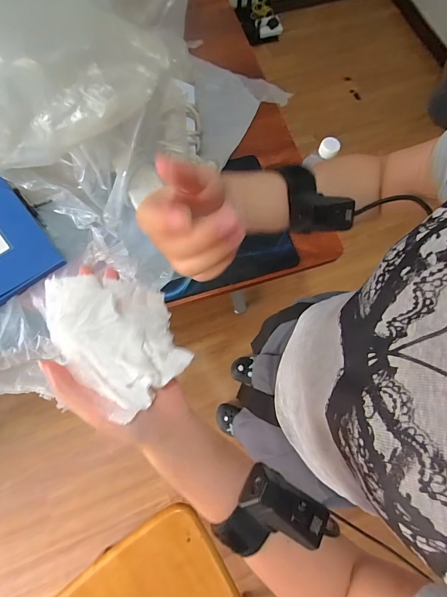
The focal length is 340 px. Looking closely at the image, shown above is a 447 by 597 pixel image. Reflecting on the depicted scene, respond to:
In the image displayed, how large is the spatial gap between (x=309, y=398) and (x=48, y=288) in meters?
0.253

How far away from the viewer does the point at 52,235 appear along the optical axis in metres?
0.730

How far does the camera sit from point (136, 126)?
0.704 metres

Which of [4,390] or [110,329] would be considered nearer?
[110,329]

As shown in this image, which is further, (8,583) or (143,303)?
(8,583)

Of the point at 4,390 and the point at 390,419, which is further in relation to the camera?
the point at 4,390

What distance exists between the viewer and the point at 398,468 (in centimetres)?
20.5

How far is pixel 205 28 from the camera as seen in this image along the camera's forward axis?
104.5 cm

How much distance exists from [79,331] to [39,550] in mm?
1344

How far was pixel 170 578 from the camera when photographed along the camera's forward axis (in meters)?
0.835

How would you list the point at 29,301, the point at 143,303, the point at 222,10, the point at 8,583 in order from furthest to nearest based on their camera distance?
the point at 8,583
the point at 222,10
the point at 29,301
the point at 143,303

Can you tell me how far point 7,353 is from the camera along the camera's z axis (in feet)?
2.132

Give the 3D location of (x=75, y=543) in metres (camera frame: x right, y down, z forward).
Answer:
(-0.522, 0.862, 1.187)

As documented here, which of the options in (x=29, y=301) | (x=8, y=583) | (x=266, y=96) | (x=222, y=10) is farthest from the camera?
(x=8, y=583)

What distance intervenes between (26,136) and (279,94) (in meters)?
0.658

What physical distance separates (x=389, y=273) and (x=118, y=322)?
0.722 ft

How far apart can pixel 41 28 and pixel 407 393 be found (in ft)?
2.380

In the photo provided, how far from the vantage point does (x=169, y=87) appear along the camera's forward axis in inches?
28.05

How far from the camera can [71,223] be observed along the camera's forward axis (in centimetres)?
73.2

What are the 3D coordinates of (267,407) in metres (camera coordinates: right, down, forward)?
(0.057, 0.140, 0.435)

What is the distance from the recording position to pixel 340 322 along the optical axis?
30.9 centimetres

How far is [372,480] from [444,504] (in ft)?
0.168

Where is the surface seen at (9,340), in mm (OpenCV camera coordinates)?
(-418, 81, 658)
